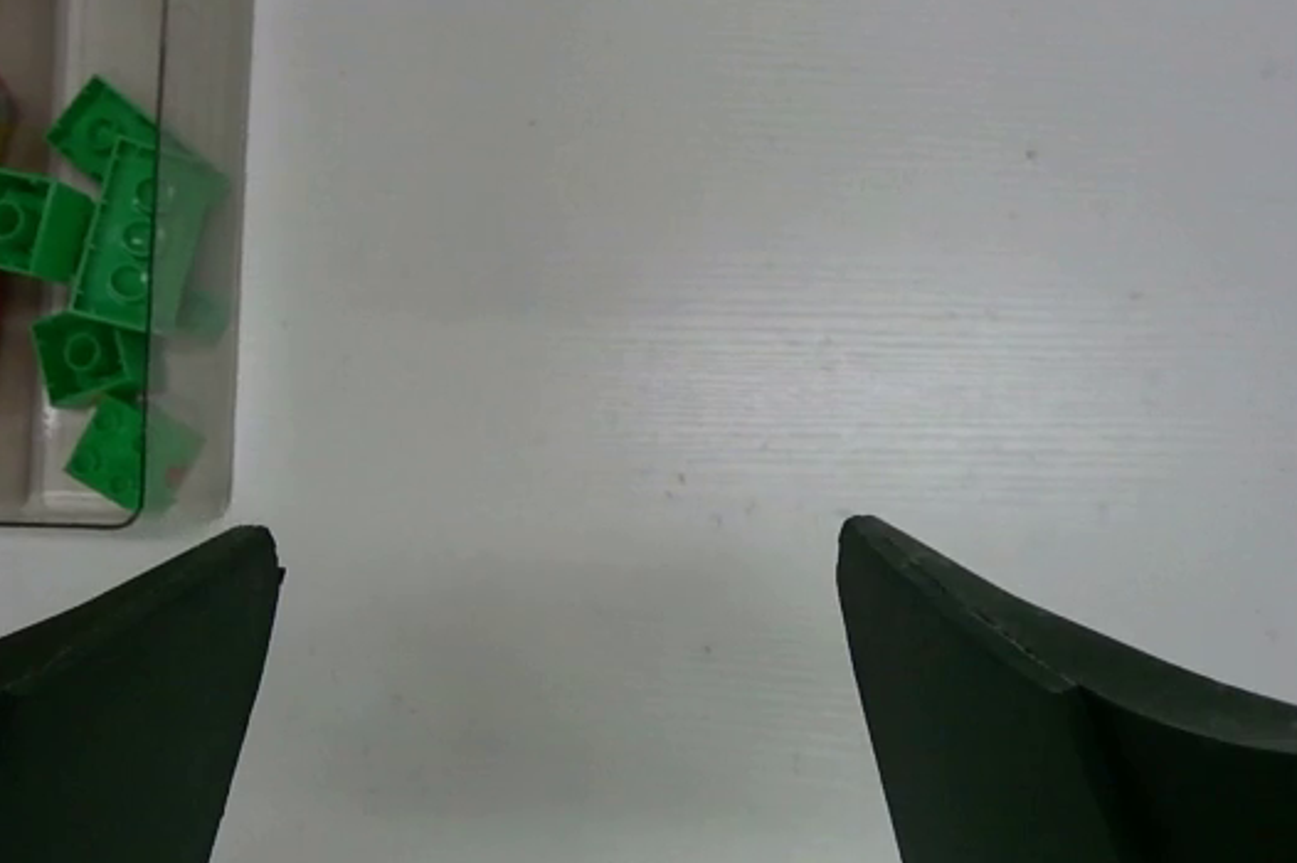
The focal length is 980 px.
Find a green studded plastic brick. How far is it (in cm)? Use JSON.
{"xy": [23, 223], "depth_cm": 31.2}
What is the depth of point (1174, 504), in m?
0.322
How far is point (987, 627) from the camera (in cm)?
9.9
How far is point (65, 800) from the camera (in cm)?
8.9
